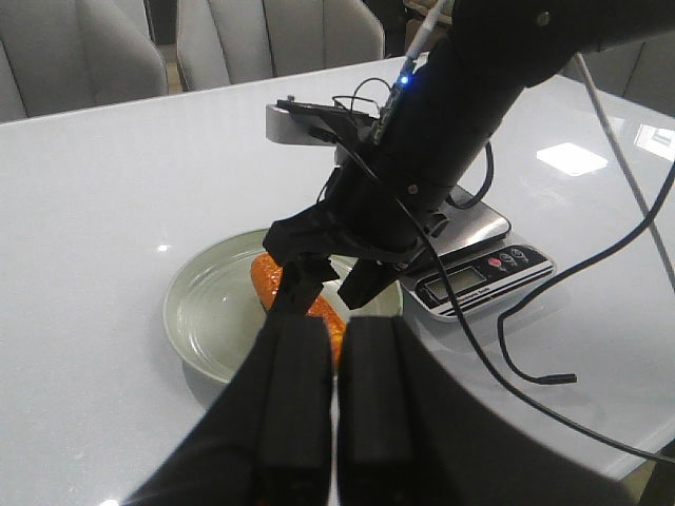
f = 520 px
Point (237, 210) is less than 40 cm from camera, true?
No
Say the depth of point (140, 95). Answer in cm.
Looks like 102.3 cm.
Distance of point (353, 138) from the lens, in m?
0.345 m from the camera.
